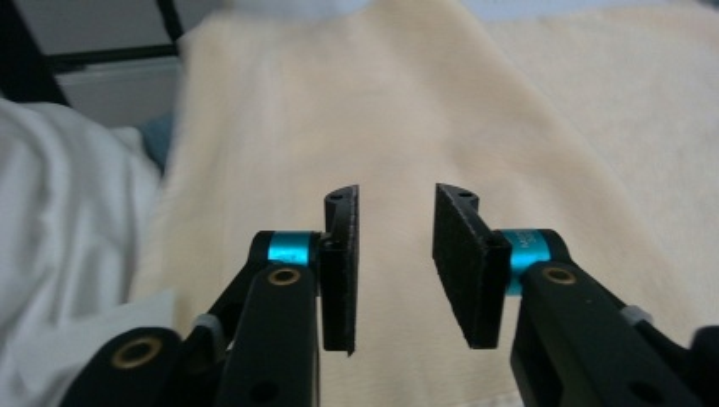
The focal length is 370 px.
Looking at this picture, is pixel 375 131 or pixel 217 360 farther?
pixel 375 131

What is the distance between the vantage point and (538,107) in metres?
0.319

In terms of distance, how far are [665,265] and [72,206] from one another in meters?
0.405

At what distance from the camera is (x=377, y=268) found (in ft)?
0.757

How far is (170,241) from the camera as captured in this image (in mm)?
238

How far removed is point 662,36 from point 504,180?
29.5cm

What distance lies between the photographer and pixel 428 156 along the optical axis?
0.283 metres

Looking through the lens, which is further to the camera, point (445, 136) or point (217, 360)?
point (445, 136)

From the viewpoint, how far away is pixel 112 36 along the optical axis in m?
1.303

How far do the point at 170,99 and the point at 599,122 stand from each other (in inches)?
46.15

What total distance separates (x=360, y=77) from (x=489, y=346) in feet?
0.964

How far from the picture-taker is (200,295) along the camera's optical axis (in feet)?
0.713

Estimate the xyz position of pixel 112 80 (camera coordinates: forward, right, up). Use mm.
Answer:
(1177, -792, 394)

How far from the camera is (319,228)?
24.6 cm

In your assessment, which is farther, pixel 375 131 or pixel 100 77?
pixel 100 77

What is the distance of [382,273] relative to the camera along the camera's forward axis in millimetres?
229

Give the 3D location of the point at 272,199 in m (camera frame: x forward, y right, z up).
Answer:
(0.257, -0.060, 0.003)

